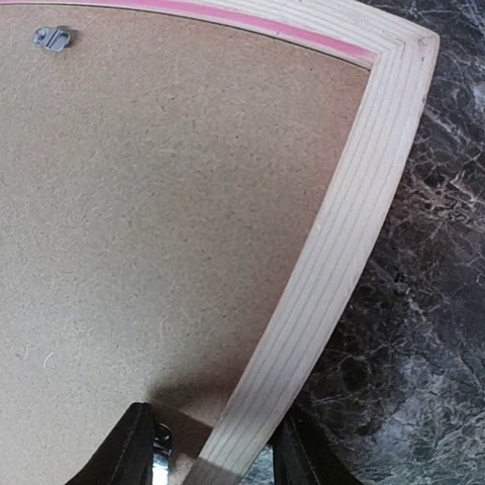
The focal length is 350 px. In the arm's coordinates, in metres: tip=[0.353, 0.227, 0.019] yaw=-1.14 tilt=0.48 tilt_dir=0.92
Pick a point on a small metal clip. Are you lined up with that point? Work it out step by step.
Small metal clip: pixel (53, 39)
Spot straight below the gripper: (214, 418)
Error right in the image ≈ -0.056 m
Error up in the image ≈ 0.124 m
Image right, in the arm's axes = (cos(yaw), sin(yaw)) = (cos(-1.14), sin(-1.14)) = (0.418, -0.909)
Image up, in the arm's axes = (-sin(yaw), cos(yaw)) = (0.909, 0.418)
Move = error right × image right + error up × image up = -0.056 × (0.418, -0.909) + 0.124 × (0.909, 0.418) = (0.089, 0.103) m
Target = tip + move = (0.353, 0.227) + (0.089, 0.103) = (0.442, 0.330) m
Length of the move = √(0.089² + 0.103²) = 0.136 m
Lined up (within 0.02 m)? 0.136 ≥ 0.02, so no
